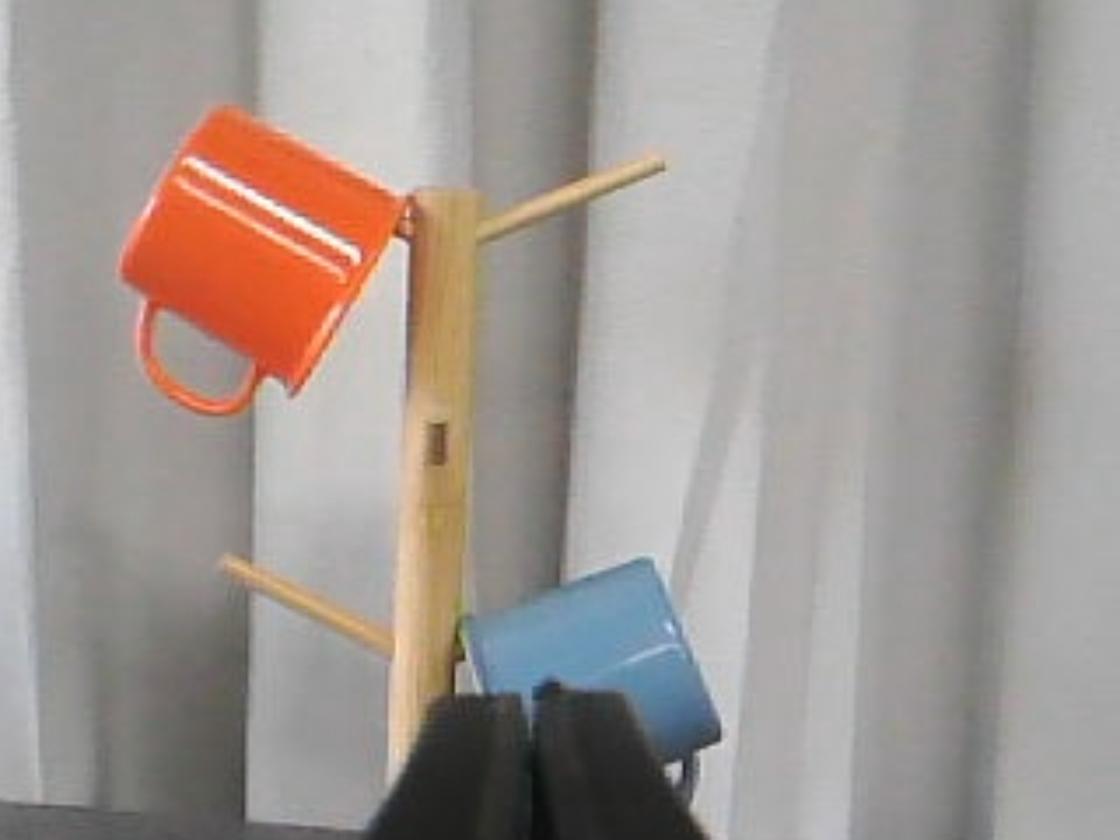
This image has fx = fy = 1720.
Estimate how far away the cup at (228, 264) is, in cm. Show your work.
Physical size ≈ 6.5 cm
Edges: (142, 218), (336, 323)
Size in the image = sqrt((336 - 142)^2 + (323 - 218)^2) = 221 px
Distance = focal length * physical size / size in the image = 1720 * 6.5 / 221 = 50.6 cm
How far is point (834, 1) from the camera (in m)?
0.641
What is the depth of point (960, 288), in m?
0.684
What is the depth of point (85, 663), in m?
0.745
